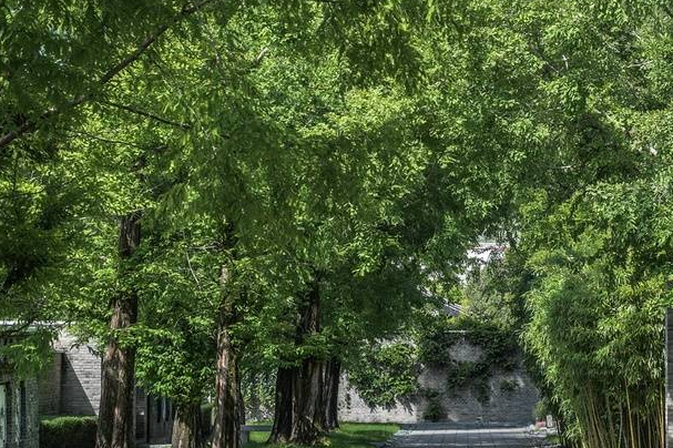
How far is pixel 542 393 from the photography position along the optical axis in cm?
4830

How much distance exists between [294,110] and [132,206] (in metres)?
2.98

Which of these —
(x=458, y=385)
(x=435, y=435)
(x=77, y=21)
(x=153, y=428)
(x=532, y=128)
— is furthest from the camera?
(x=458, y=385)

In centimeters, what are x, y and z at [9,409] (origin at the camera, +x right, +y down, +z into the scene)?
(-689, 393, 3201)

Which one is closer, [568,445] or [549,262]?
[549,262]

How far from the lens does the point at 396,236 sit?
34.8 m

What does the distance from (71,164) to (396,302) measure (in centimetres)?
2035

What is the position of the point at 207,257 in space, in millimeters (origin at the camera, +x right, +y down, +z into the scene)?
(-2237, 588, 25984)

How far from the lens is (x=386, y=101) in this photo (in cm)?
2269

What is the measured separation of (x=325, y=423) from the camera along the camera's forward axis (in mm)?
54528

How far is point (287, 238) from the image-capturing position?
12797 millimetres

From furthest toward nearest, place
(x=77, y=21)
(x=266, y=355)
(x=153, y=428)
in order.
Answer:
1. (x=153, y=428)
2. (x=266, y=355)
3. (x=77, y=21)

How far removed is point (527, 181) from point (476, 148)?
4.19ft

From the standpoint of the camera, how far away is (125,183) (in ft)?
73.2

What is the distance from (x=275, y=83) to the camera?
22.8 meters

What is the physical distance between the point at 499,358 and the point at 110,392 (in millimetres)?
48085

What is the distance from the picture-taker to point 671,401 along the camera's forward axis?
2833cm

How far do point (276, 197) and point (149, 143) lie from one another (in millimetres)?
6795

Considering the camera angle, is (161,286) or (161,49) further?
(161,286)

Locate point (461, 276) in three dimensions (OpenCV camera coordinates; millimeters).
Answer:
(4556, 1923, 52831)

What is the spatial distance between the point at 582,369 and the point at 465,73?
30.4ft

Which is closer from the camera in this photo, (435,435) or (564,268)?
(564,268)

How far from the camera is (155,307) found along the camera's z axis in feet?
86.8
